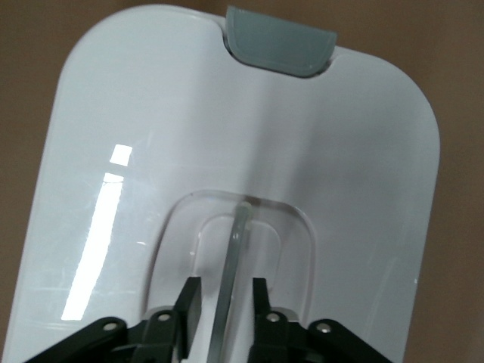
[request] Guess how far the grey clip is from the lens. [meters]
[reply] 0.200m
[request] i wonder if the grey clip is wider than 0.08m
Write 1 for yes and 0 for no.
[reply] 0
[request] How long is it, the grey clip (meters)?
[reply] 0.073m
